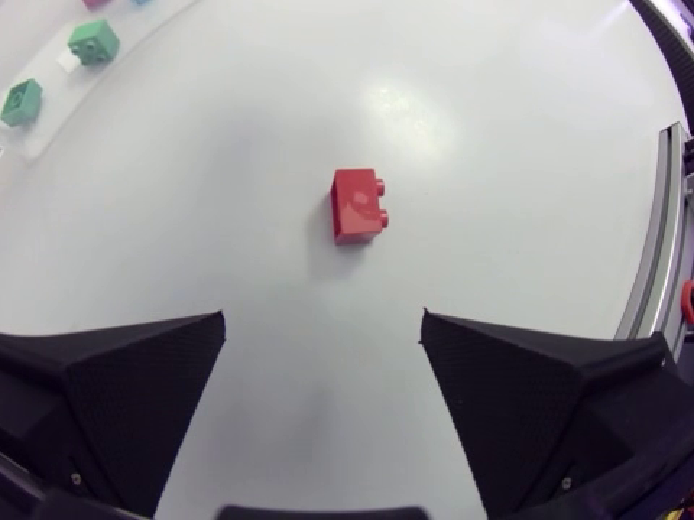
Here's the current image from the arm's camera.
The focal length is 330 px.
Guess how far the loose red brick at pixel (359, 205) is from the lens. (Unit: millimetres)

151

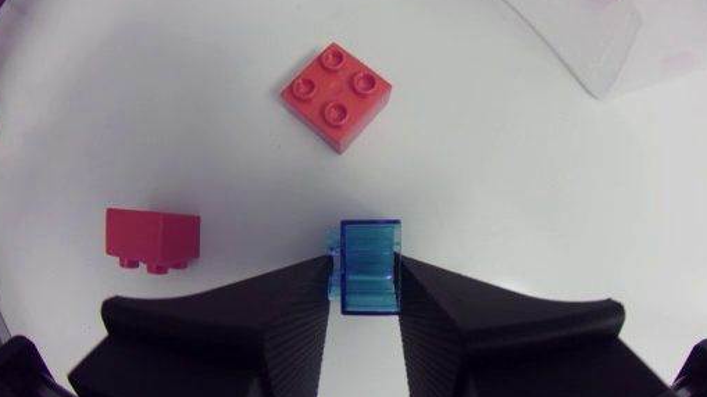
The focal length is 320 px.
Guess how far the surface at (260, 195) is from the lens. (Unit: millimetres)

131

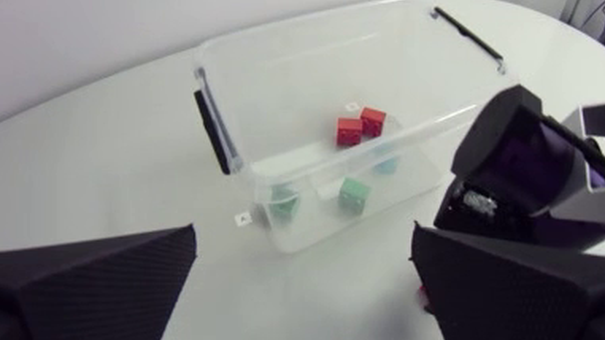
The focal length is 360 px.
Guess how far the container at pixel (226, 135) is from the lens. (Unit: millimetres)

269

